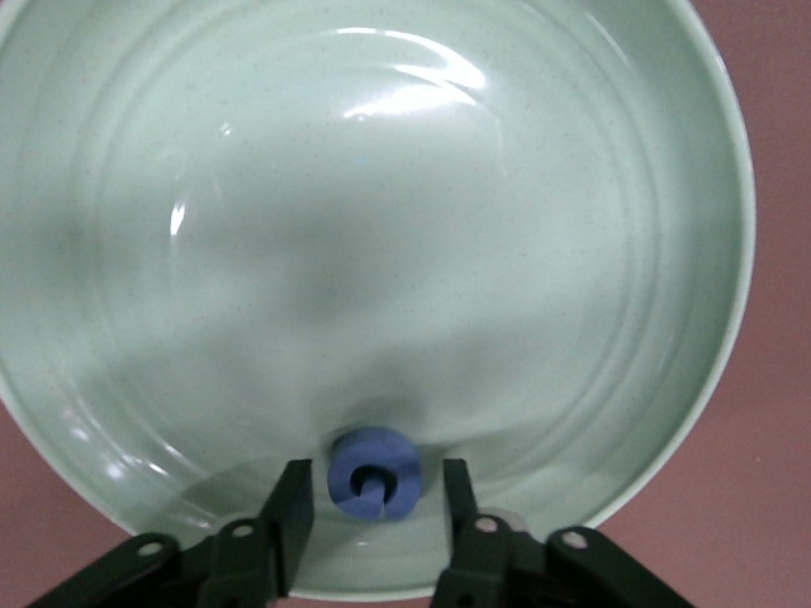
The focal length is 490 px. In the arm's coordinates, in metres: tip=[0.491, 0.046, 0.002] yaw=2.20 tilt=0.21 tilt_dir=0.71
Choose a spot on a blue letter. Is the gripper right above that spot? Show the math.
Blue letter: at (371, 475)
Going straight down, the gripper lands at: (376, 484)
Error right in the image ~ -0.001 m
Error up in the image ~ 0.006 m
Image right, in the arm's axes = (cos(yaw), sin(yaw)) = (cos(2.20), sin(2.20)) = (-0.589, 0.808)
Image up, in the arm's axes = (-sin(yaw), cos(yaw)) = (-0.808, -0.589)
Move = error right * image right + error up * image up = -0.001 * (-0.589, 0.808) + 0.006 * (-0.808, -0.589) = (-0.004, -0.004) m
Goal = tip + move = (0.491, 0.046) + (-0.004, -0.004) = (0.487, 0.042) m
Length of the move = sqrt((-0.004)**2 + (-0.004)**2) = 0.006 m
Lined up (within 0.02 m)? 0.006 < 0.02, so yes
